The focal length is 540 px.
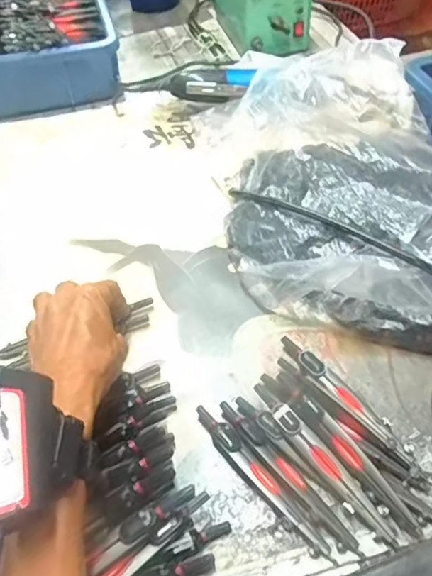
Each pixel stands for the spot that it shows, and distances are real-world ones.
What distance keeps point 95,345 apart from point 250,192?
0.732 feet

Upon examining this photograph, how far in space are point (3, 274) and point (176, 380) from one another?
20.1 centimetres

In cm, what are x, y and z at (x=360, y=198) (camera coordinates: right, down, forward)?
(12.3, -7.6, 45.2)

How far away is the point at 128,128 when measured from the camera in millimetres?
628

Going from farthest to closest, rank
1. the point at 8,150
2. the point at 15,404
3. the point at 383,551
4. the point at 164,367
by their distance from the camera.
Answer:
the point at 8,150 > the point at 164,367 > the point at 383,551 > the point at 15,404

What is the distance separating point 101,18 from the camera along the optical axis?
2.208 ft

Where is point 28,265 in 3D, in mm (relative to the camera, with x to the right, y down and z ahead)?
(-173, -21, 501)

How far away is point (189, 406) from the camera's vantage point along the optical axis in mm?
401

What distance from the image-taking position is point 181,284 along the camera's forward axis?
48.0 cm

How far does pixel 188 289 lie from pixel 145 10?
1.981 feet

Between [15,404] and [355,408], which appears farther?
[355,408]

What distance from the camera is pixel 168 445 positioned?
1.232ft

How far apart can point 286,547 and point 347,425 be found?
0.294 feet

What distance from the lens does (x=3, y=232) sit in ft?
1.735

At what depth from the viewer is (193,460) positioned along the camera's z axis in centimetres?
37.5

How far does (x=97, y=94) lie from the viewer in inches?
26.70

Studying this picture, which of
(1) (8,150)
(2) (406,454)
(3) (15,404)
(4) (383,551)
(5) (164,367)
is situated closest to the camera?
(3) (15,404)

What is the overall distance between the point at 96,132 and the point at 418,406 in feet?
1.513

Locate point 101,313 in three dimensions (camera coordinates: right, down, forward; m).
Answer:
(-0.075, 0.017, 0.357)

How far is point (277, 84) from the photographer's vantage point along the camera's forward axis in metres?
0.573

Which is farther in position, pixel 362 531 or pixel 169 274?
pixel 169 274

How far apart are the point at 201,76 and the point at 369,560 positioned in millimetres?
522

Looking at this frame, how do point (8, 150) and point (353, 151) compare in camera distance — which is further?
point (8, 150)
